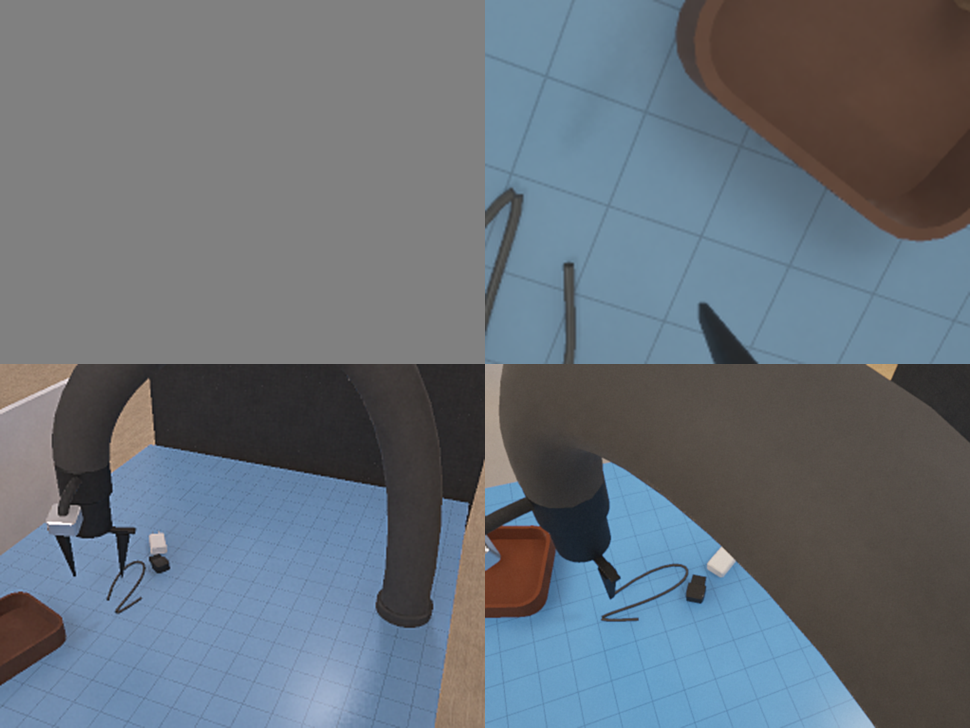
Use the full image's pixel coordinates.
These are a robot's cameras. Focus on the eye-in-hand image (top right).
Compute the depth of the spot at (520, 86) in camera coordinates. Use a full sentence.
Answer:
The spot at (520, 86) sits 20.0 centimetres from the camera.
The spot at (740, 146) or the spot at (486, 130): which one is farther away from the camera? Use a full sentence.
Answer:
Comparing how far the spot at (740, 146) and the spot at (486, 130) are from the camera, the farther is the spot at (740, 146).
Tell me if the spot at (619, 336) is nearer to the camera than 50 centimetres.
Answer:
yes
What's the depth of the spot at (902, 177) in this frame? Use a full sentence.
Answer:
The spot at (902, 177) has a depth from the camera of 25.6 centimetres.
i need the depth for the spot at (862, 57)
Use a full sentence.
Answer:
From the viewpoint of this photo, the spot at (862, 57) is 23.3 centimetres away.
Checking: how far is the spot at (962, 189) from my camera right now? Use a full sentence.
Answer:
From where the picture was taken, the spot at (962, 189) is about 24.2 centimetres away.
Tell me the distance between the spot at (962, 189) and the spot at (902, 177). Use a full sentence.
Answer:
The spot at (962, 189) and the spot at (902, 177) sit about 2.3 centimetres from each other.
